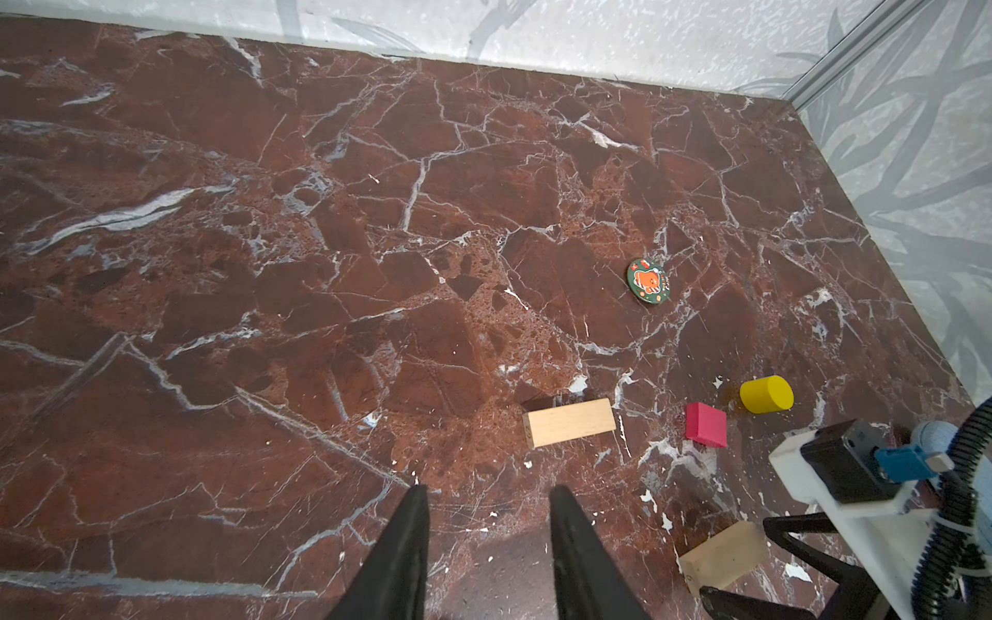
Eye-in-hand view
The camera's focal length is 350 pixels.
Depth-wise, of the magenta cube and the round badge, the nearer is the magenta cube.
Side to side, the width of the magenta cube is about 1.4 in.
In camera coordinates, the yellow cylinder has a depth of 12.9 in.
